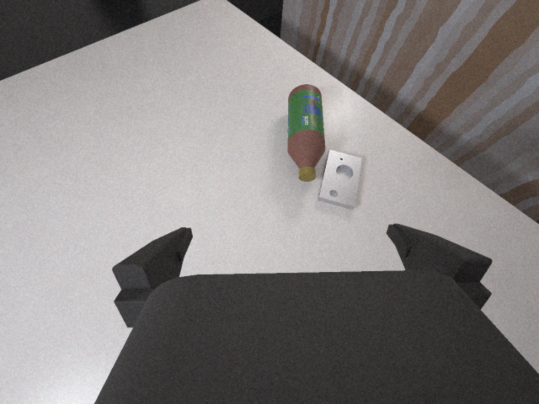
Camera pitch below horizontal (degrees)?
66

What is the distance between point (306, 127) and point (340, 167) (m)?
0.109

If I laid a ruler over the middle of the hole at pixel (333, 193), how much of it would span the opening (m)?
0.015

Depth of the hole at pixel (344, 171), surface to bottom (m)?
0.010

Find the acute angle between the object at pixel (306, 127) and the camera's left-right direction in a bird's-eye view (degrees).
88

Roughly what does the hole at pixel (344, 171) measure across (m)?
0.033

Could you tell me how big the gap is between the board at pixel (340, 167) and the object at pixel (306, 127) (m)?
0.015

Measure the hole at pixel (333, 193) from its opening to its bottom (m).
0.006

